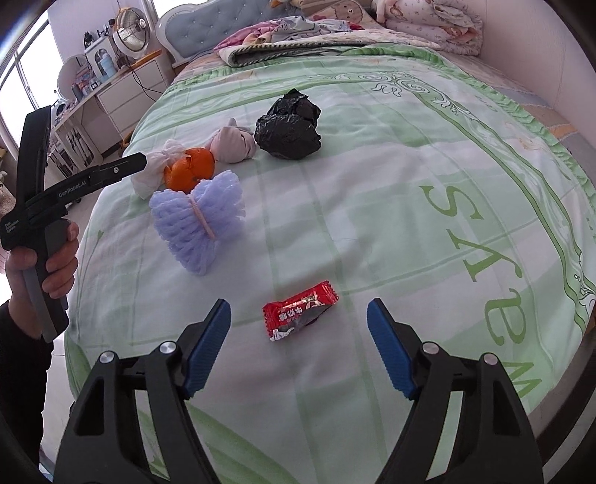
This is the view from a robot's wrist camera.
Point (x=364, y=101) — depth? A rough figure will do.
About 12 inches.
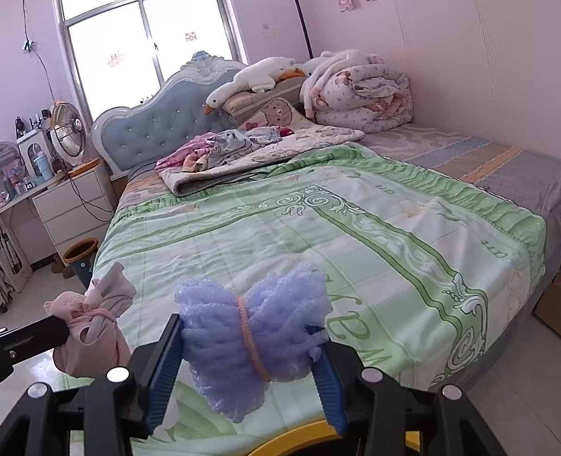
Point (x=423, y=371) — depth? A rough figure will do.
About 12 inches.
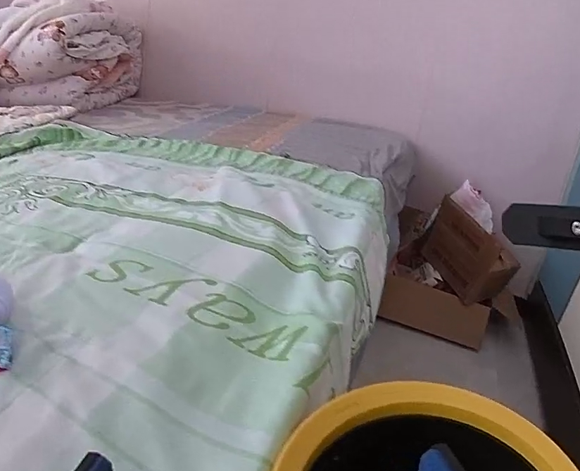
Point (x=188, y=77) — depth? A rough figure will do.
About 70 inches.
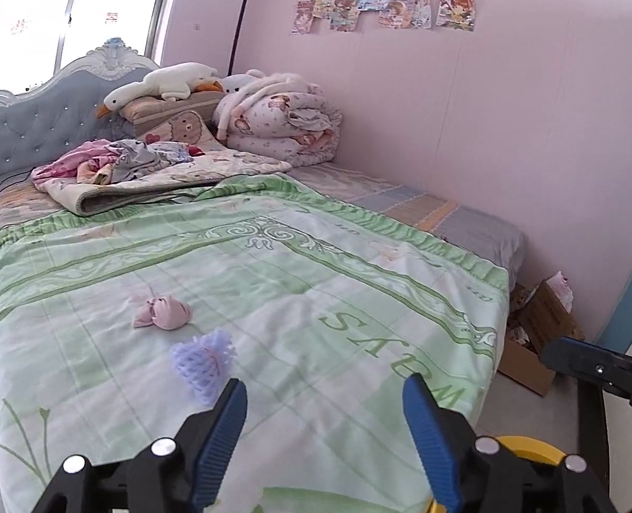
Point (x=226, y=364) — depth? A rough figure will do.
About 13 inches.
